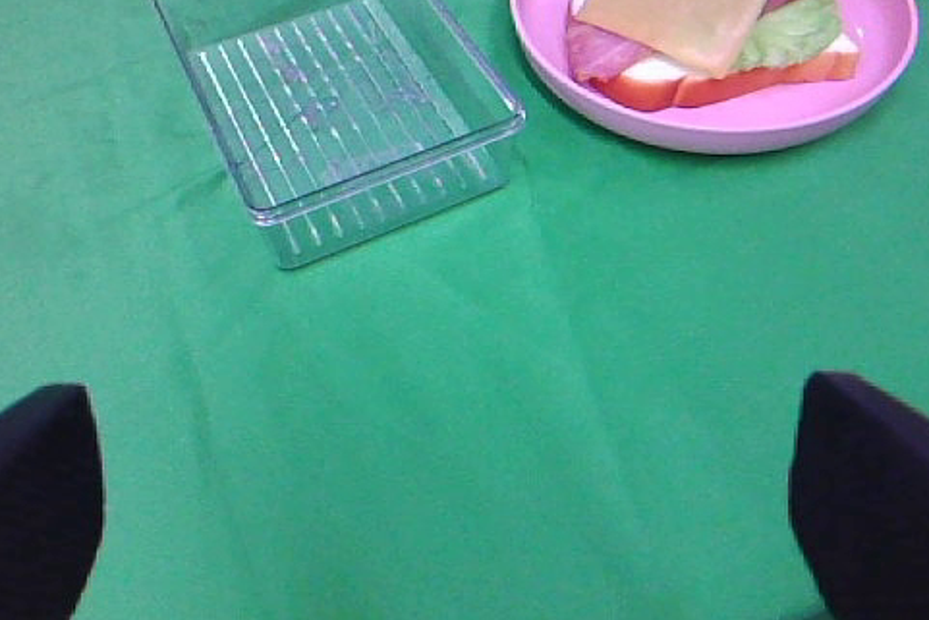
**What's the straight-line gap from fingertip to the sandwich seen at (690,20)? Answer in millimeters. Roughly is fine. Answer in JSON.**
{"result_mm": 413}

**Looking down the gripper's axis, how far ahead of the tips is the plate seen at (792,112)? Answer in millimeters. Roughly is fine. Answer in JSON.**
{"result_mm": 365}

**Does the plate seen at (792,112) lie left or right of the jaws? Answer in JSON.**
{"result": "right"}

